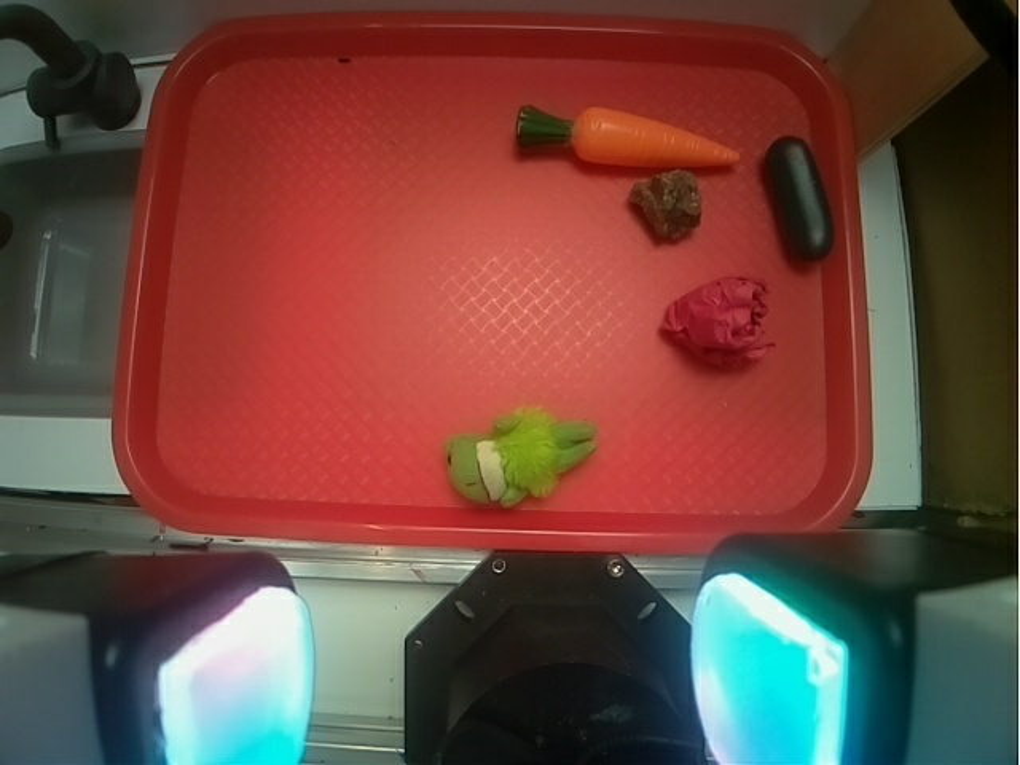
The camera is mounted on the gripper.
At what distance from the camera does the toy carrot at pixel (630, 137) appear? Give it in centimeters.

28.5 centimeters.

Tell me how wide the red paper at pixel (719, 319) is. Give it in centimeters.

5.2 centimeters.

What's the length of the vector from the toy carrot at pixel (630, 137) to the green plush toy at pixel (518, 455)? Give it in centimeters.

18.5 centimeters.

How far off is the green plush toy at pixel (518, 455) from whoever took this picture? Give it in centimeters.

25.5 centimeters.

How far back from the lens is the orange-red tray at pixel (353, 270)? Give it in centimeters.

30.1 centimeters.

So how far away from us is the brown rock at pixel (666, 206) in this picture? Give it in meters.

0.274 meters.

